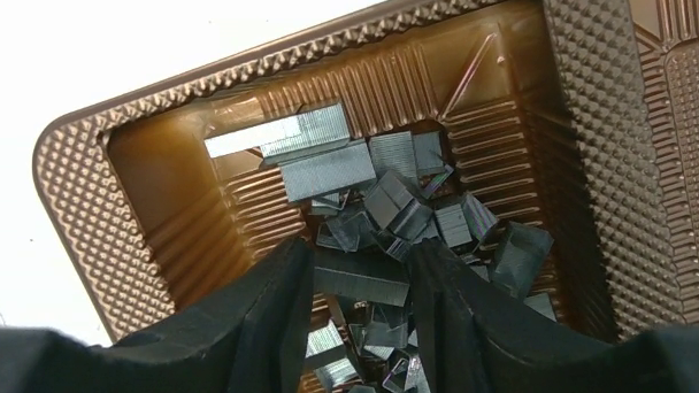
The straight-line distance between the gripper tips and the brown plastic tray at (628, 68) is 0.085m.
